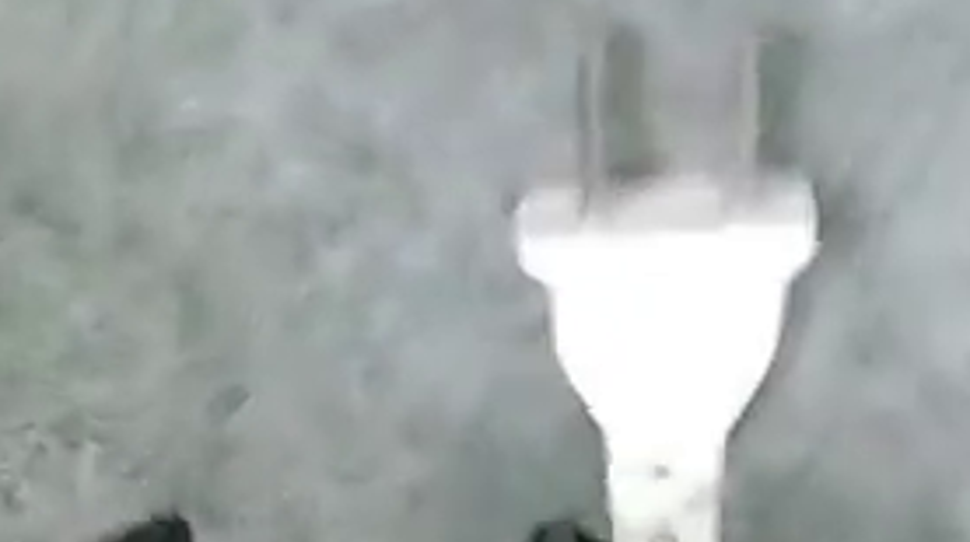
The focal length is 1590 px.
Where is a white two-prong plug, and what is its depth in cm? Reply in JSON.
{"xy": [670, 284], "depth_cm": 15.1}
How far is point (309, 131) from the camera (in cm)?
14.8
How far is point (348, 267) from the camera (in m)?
0.154
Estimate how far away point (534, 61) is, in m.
0.143
